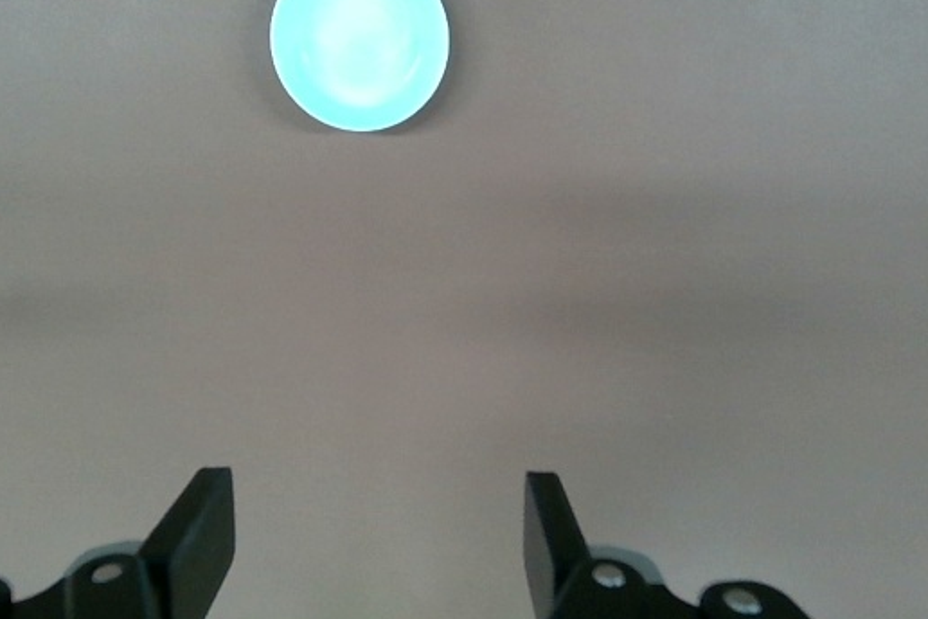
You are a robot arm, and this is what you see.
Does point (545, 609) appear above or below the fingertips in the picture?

Point (545, 609) appears below the fingertips in the picture.

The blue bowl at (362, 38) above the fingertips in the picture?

Yes.

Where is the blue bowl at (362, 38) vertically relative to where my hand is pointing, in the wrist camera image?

Around 0.172 m up, I think.

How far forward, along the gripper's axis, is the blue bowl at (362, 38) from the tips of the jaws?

Estimated 0.363 m.

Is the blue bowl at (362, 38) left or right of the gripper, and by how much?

Close to 0.034 m to the left.

